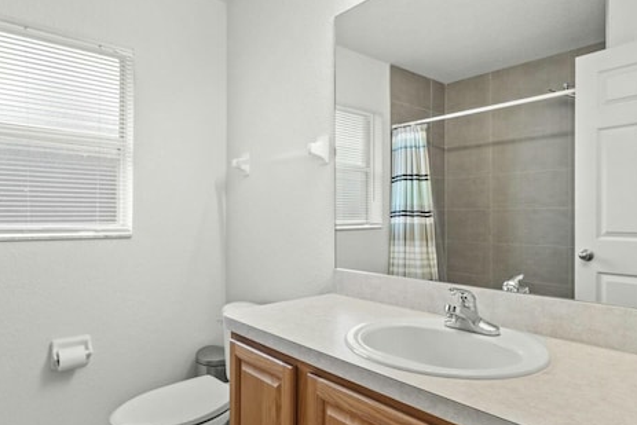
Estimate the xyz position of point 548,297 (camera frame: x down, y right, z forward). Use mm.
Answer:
(250, 670, 1217)

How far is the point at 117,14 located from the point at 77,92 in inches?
18.5

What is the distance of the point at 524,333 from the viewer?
1196 mm

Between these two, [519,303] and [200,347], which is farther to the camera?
[200,347]

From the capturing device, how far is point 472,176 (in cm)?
142

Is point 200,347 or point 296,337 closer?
point 296,337

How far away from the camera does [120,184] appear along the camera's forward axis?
7.08 ft

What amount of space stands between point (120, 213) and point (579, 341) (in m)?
2.07

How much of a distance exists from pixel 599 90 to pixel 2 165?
229 centimetres

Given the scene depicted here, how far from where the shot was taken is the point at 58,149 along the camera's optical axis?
1.97 metres

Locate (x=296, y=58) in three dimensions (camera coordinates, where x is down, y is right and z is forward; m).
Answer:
(-0.77, -0.11, 2.06)

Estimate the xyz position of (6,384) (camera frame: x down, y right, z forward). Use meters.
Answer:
(0.77, -1.40, 1.77)

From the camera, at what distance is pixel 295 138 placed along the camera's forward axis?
206 cm

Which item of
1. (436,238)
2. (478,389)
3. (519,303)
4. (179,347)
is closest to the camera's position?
(478,389)

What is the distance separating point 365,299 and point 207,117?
1.48 metres

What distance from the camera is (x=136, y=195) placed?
217 cm

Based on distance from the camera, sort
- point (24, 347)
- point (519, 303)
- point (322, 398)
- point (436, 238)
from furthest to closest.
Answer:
point (24, 347) → point (436, 238) → point (519, 303) → point (322, 398)

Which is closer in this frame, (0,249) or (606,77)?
(606,77)

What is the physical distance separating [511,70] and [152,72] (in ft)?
5.92

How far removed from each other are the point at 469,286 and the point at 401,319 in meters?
0.27

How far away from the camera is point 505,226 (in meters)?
1.33

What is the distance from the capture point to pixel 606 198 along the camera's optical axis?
112 cm

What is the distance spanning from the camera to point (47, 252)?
1893mm
